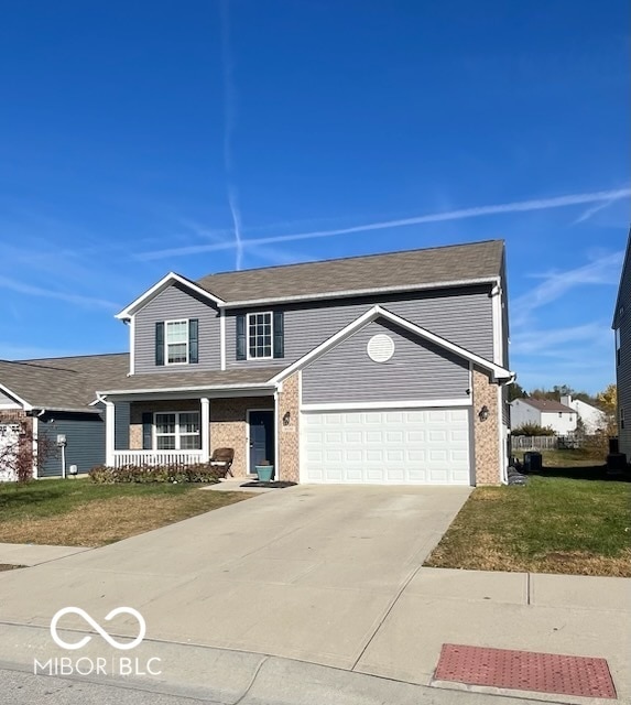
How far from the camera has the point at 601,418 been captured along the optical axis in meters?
56.2

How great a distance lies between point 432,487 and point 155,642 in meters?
12.3

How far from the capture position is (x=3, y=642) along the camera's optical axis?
638 centimetres

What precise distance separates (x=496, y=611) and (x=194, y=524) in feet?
23.9

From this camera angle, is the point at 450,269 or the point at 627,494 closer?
the point at 627,494

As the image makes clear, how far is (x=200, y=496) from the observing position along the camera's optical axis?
17.0 m

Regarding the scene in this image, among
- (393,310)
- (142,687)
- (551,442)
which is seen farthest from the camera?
(551,442)

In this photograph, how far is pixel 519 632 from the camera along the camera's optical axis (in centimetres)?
609

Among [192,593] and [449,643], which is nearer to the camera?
[449,643]

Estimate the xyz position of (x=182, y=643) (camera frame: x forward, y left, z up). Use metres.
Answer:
(6.09, 1.19, -2.61)

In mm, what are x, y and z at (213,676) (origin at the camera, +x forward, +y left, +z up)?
(5426, 818, -2590)

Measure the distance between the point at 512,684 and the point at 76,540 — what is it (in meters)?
8.34

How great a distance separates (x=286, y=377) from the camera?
65.1ft

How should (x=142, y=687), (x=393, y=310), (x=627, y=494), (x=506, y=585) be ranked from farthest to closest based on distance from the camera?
(x=393, y=310) > (x=627, y=494) > (x=506, y=585) > (x=142, y=687)

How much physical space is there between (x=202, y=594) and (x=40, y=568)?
2882 mm

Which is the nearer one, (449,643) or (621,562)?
(449,643)

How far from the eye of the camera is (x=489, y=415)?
17.5m

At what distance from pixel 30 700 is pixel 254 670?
1.69 meters

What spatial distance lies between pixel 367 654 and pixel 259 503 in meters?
9.80

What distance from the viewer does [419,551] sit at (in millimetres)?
9602

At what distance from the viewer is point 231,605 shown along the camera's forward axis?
284 inches

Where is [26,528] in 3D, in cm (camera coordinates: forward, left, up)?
(1271, 540, -329)

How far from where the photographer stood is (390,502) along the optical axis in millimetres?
14773
